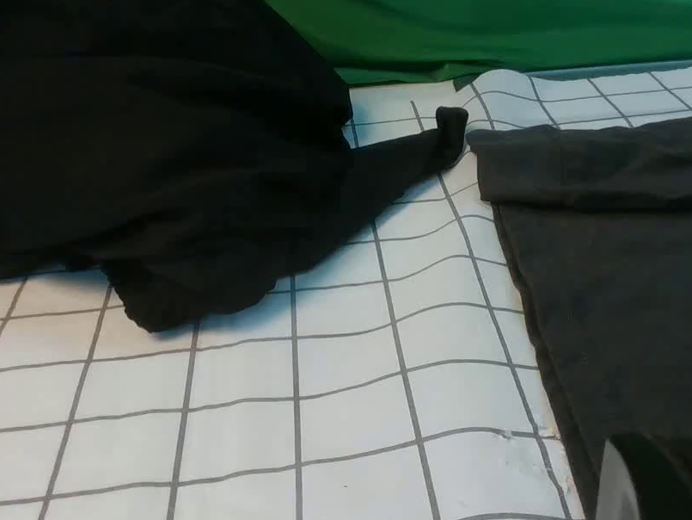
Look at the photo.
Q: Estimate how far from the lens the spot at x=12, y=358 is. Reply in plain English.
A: The camera is separated from the spot at x=12, y=358 by 0.368 meters.
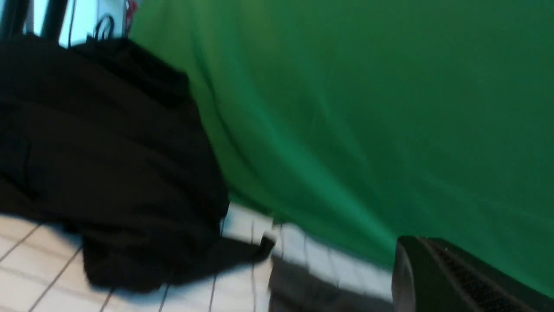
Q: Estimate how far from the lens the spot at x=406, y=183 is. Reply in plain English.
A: The camera is separated from the spot at x=406, y=183 by 0.575 meters.
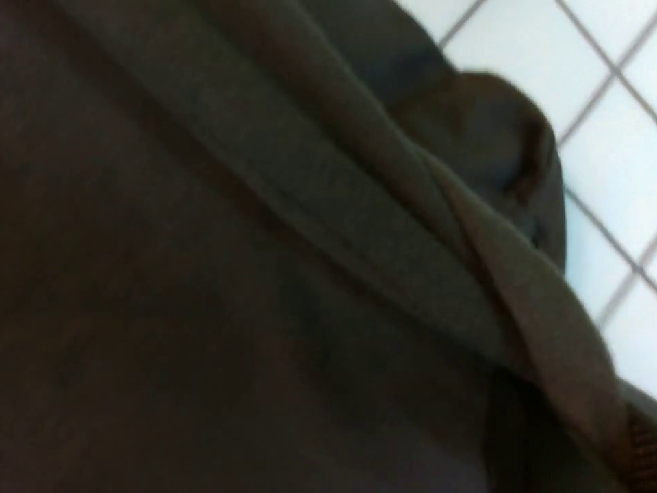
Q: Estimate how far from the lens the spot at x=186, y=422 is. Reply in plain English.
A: The camera is separated from the spot at x=186, y=422 by 0.156 meters.
